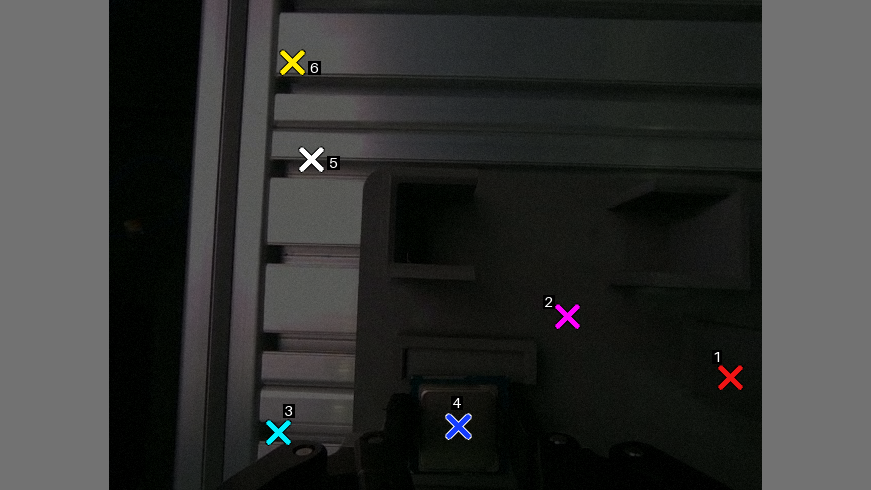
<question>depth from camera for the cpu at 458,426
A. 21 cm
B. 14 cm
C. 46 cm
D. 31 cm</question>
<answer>B</answer>
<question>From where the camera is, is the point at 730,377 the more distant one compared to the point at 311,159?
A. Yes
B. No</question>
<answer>B</answer>
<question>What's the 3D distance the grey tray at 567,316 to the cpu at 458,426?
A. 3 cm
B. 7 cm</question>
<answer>B</answer>
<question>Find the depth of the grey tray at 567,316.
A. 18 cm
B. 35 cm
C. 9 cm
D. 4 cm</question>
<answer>A</answer>
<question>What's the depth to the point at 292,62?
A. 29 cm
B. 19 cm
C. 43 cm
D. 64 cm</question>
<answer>B</answer>
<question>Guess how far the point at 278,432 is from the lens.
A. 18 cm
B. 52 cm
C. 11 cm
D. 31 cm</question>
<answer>A</answer>
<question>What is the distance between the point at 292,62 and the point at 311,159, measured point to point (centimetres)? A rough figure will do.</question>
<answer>5 cm.</answer>
